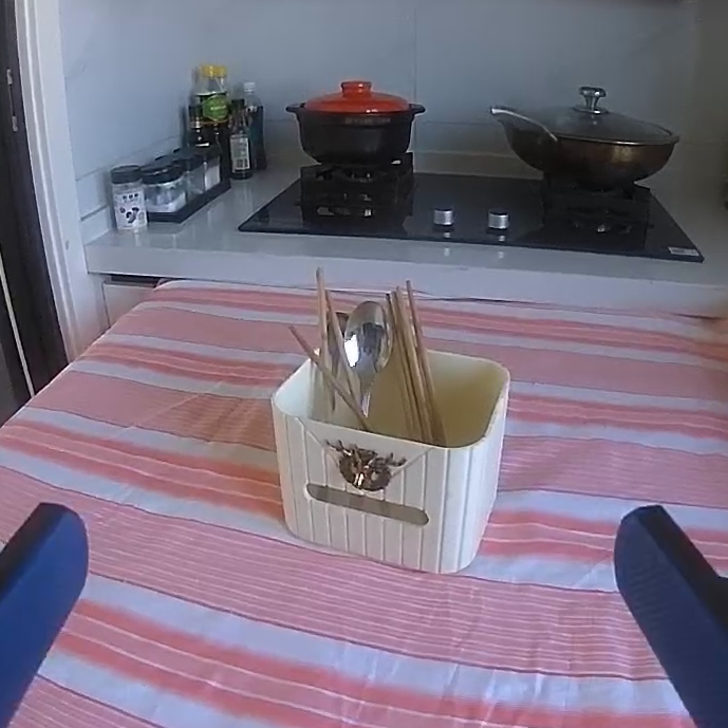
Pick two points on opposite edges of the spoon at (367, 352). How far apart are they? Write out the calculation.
Physical size ≈ 7.6 cm
Edges: (362, 301), (372, 391)
Size in the image = √((372 − 362)² + (391 − 301)²) = 91 px
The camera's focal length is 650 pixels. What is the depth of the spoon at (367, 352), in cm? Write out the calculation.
Depth = focal length × physical size ÷ size in the image = 650 × 7.6 ÷ 91 = 54.3 cm
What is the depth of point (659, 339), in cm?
79.7
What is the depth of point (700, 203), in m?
1.215
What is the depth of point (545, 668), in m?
0.382
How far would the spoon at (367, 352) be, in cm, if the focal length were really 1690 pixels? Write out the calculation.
Depth = focal length × physical size ÷ size in the image = 1690 × 7.6 ÷ 91 = 141.1 cm
